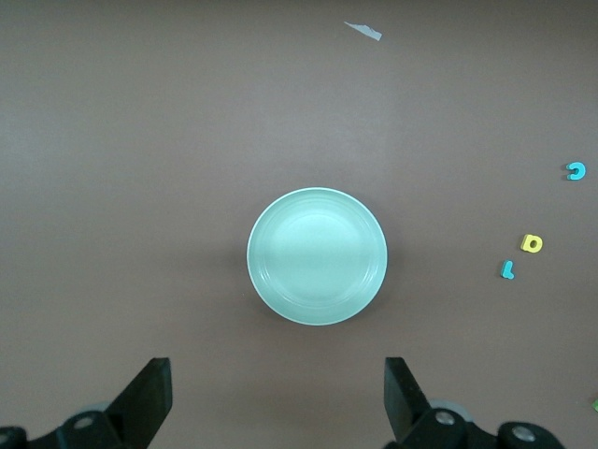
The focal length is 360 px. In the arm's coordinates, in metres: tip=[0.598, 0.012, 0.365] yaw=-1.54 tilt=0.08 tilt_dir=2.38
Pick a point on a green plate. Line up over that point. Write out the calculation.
Green plate: pixel (316, 247)
Where the gripper would land: (308, 235)
Error right in the image ≈ 0.011 m
Error up in the image ≈ -0.017 m
Image right, in the arm's axes = (cos(yaw), sin(yaw)) = (cos(-1.54), sin(-1.54)) = (0.031, -1.000)
Image up, in the arm's axes = (-sin(yaw), cos(yaw)) = (1.000, 0.031)
Move = error right × image right + error up × image up = 0.011 × (0.031, -1.000) + (-0.017) × (1.000, 0.031) = (-0.017, -0.012) m
Goal = tip + move = (0.598, 0.012) + (-0.017, -0.012) = (0.581, 0.000) m
Length of the move = √((-0.017)² + (-0.012)²) = 0.021 m
Lined up to begin with (within 0.02 m)? 0.021 ≥ 0.02, so no
